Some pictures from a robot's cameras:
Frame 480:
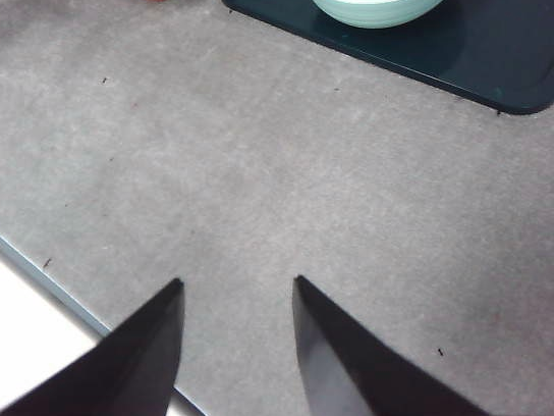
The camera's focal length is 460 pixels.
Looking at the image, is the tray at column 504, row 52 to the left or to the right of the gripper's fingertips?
Right.
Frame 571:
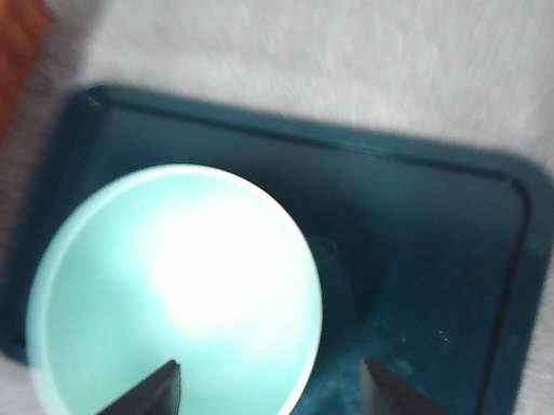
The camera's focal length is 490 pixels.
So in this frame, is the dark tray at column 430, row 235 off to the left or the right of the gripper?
Right.
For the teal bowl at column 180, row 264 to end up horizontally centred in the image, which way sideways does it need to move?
Right.
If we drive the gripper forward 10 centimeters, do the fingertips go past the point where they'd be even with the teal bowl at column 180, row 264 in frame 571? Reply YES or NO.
NO.
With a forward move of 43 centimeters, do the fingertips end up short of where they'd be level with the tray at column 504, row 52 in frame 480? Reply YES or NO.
NO.
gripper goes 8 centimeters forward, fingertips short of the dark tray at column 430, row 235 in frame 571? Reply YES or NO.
YES.
